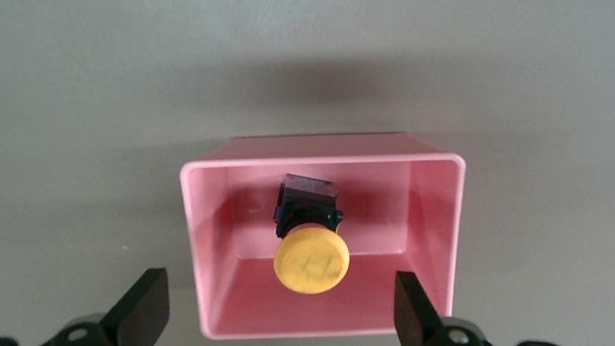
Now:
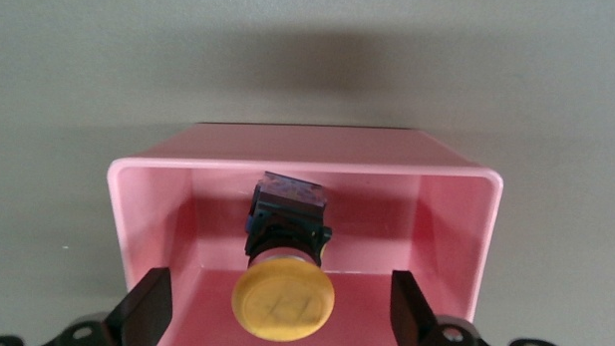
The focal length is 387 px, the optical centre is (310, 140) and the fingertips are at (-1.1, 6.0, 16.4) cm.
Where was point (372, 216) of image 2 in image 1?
[373, 205]
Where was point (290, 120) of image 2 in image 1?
[304, 131]
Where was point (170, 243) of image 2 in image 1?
[217, 234]
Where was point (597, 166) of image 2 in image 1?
[549, 153]
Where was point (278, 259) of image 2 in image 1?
[306, 228]
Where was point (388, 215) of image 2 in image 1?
[386, 205]
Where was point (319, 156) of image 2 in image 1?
[330, 153]
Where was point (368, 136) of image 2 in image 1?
[365, 139]
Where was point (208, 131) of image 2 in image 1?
[242, 142]
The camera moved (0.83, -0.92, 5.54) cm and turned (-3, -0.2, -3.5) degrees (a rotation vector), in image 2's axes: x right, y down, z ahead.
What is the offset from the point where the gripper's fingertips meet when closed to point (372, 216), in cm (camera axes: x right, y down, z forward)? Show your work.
Match in image 1: (373, 205)
Lens distortion: small
With the camera's turn undone = (373, 205) rotated by (3, 0.2, 3.5) degrees = (370, 188)
Shift in y = 188 - 216 = -28 px
Pixels from centre = 188 - 140 = 48 px
Depth = (focal length * move down - pixels from centre * move ahead) / shift = (387 * (-0.92) - 48 * 5.54) / (-28) = (-356.04 - 265.92) / (-28) = -621.96 / (-28) = 22.2 cm
Right of the camera = (x - centre x) * depth / focal length = (372 - 310) * 22.2 / 387 = 3.6 cm
Down from the camera = (y - centre y) * depth / focal length = (216 - 140) * 22.2 / 387 = 4.4 cm
From the fingertips = (right, down, depth) - fingertips = (3.6, 4.4, 22.2) - (-1.1, 6.0, 16.4) = (4.7, -1.6, 5.8) cm
Between the fingers? no
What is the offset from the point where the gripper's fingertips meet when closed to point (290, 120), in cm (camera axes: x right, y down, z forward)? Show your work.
Match in image 1: (304, 131)
Lens distortion: small
With the camera's turn undone = (304, 131) rotated by (3, 0.2, 3.5) degrees = (307, 110)
Shift in x = 307 - 290 = 17 px
Pixels from centre = 307 - 310 = -3 px
Depth = (focal length * move right - pixels from centre * move ahead) / shift = (387 * 0.83 - (-3) * 5.54) / 17 = (321.21 - (-16.62)) / 17 = 337.83 / 17 = 19.9 cm
Right of the camera = (x - centre x) * depth / focal length = (290 - 310) * 19.9 / 387 = -1.0 cm
Down from the camera = (y - centre y) * depth / focal length = (120 - 140) * 19.9 / 387 = -1.0 cm
From the fingertips = (right, down, depth) - fingertips = (-1.0, -1.0, 19.9) - (-1.1, 6.0, 16.4) = (0.1, -7.0, 3.5) cm
Between the fingers? no
